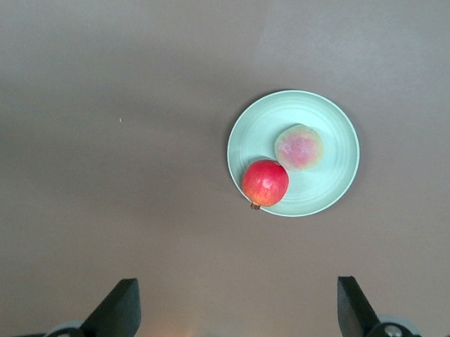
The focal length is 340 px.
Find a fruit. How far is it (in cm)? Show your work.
Pixel: (265, 181)
Opposite edges: (254, 162), (275, 204)
Size in pixels = sqrt((275 - 254)^2 + (204 - 162)^2) = 47 px
Physical size ≈ 7.8 cm
Depth = focal length * physical size / size in pixels = 340 * 7.8 / 47 = 56.4 cm
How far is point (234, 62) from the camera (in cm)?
56.4
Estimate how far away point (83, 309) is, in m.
0.741
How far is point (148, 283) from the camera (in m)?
0.704
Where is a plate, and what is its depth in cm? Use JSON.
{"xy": [317, 187], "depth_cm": 60.4}
